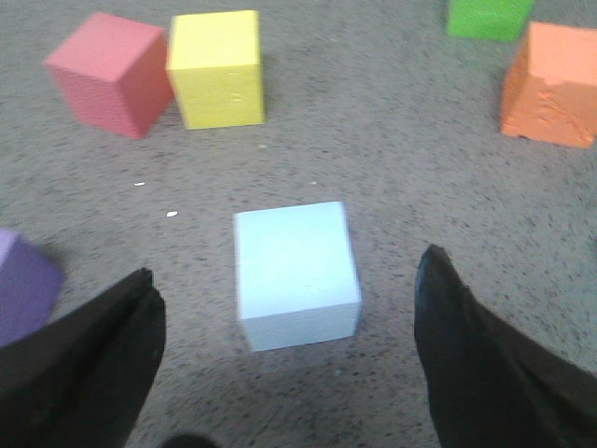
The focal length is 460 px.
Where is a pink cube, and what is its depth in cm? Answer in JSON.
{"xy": [106, 69], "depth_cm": 31.7}
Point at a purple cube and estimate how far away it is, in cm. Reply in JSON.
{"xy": [30, 280], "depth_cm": 26.3}
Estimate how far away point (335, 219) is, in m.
0.247
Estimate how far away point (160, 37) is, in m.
0.341
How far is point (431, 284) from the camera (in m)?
0.106
